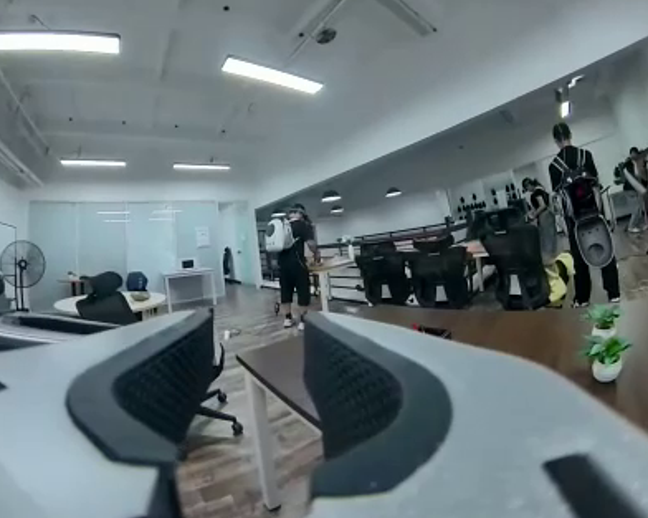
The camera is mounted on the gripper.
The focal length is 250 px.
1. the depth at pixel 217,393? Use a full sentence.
By my estimate, pixel 217,393 is 1.89 metres from the camera.
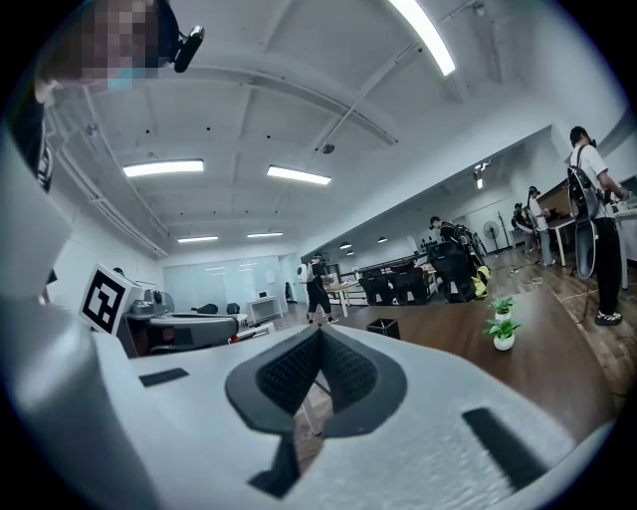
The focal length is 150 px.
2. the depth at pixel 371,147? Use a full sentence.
By my estimate, pixel 371,147 is 2.94 metres from the camera.
